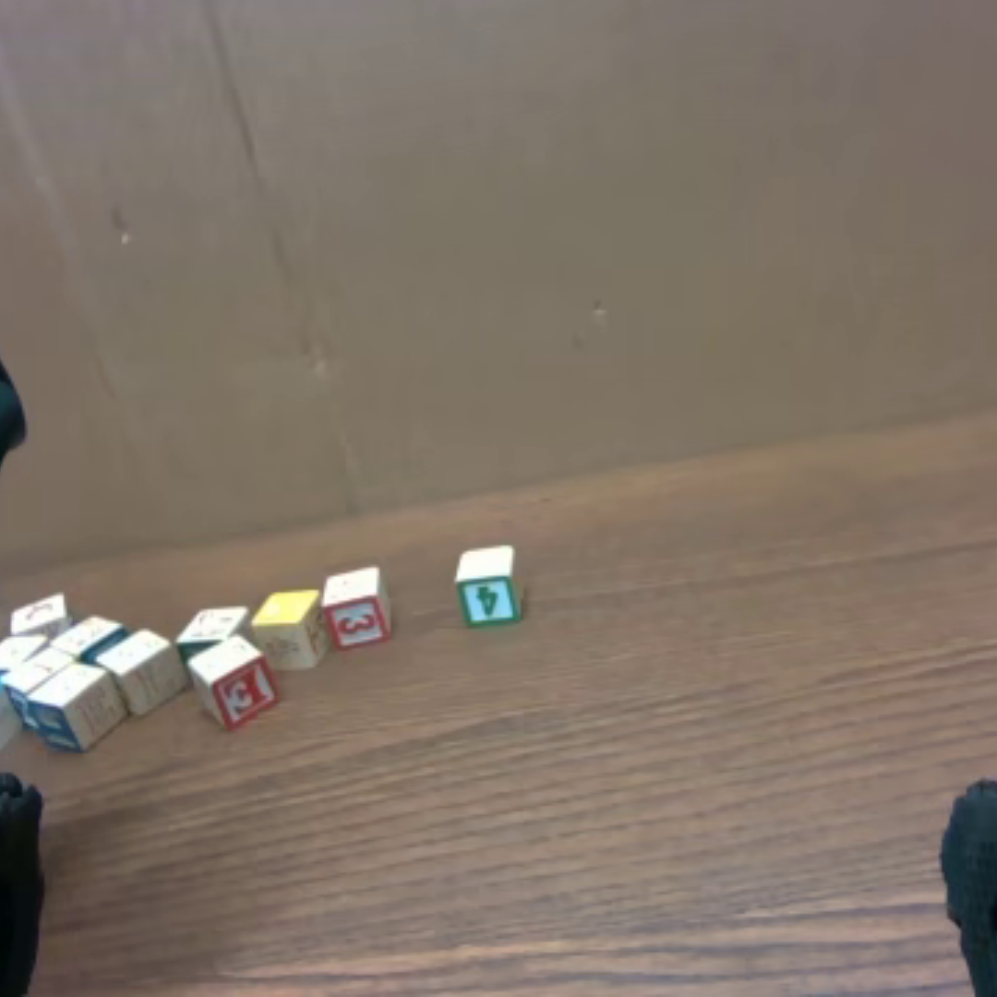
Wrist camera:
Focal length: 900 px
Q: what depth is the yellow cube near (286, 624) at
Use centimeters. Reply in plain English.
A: Along the camera's viewing axis, the yellow cube near (286, 624) is 47.0 cm out.
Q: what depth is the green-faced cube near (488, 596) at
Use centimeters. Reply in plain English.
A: Along the camera's viewing axis, the green-faced cube near (488, 596) is 47.8 cm out.
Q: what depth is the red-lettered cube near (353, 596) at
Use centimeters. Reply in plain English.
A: Along the camera's viewing axis, the red-lettered cube near (353, 596) is 48.0 cm out.
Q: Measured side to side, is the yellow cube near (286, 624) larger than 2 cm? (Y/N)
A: Y
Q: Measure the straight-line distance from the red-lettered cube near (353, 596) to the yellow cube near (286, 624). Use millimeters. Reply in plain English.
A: Measured point to point, the red-lettered cube near (353, 596) and the yellow cube near (286, 624) are 37 mm apart.
